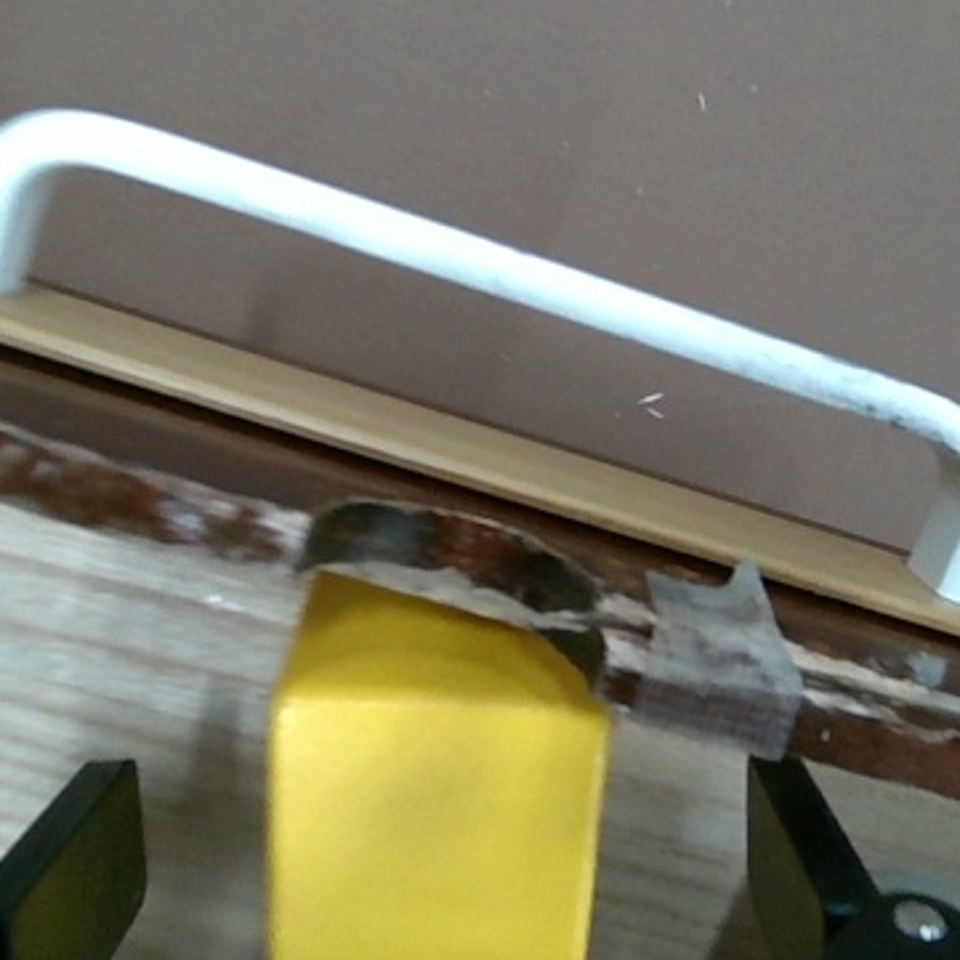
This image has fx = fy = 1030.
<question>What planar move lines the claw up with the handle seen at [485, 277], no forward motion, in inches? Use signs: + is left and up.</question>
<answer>[-0.3, +3.1]</answer>
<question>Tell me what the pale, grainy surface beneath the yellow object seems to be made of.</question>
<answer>Wood</answer>
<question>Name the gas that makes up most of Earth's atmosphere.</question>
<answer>Nitrogen</answer>
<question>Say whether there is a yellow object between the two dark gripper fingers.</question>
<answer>Yes, there is.</answer>
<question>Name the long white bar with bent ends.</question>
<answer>A handle</answer>
